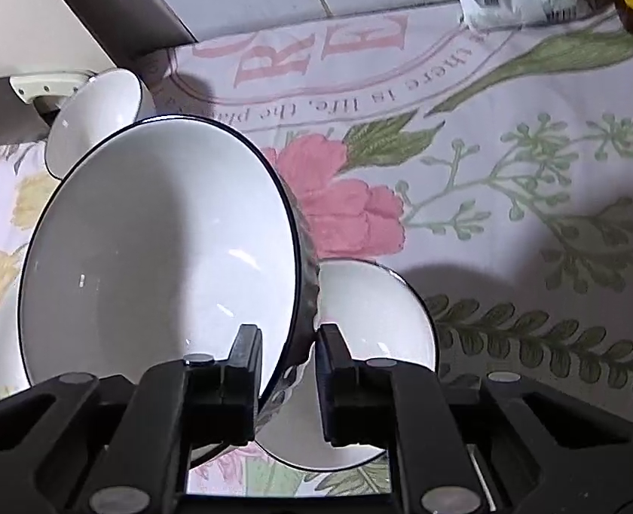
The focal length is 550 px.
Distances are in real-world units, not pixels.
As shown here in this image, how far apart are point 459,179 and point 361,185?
0.070 meters

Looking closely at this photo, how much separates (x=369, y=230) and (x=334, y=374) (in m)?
0.278

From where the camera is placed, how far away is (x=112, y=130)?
0.507 metres

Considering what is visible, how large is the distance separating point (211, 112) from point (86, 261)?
327 mm

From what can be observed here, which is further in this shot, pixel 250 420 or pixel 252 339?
pixel 252 339

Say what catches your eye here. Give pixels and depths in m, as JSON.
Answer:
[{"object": "floral cloth", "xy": [631, 218], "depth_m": 0.309}]

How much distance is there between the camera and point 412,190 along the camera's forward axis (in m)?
0.379

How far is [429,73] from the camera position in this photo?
0.411 metres

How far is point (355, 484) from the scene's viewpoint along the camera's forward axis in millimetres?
317

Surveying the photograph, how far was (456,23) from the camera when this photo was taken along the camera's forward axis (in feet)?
1.378

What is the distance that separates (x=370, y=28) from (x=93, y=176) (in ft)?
1.128

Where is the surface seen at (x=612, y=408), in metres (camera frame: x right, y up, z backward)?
(0.166, -0.087, -0.275)

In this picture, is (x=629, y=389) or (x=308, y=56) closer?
(x=629, y=389)

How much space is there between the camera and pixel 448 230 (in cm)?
35.7

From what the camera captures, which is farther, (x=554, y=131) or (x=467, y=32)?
(x=467, y=32)

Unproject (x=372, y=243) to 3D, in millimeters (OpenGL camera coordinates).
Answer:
(38, 9, -375)

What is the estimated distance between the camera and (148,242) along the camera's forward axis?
0.195 m

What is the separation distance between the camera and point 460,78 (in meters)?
0.397
